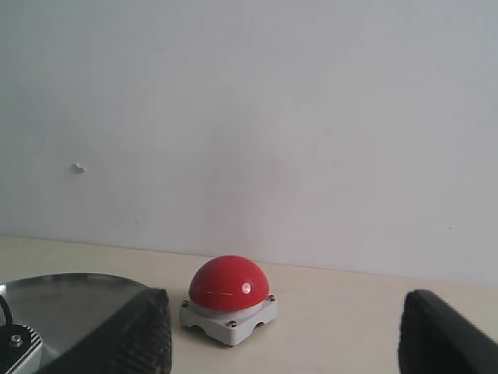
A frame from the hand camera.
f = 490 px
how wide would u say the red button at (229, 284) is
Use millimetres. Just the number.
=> 85
